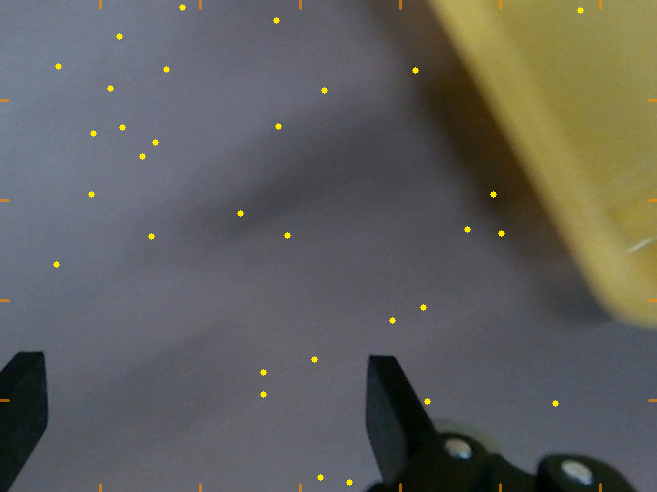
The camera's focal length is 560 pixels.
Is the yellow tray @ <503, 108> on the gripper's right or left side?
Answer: right
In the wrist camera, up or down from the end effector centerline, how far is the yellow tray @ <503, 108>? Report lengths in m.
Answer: up: 0.077
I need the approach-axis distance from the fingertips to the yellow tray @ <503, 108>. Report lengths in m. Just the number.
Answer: 0.050
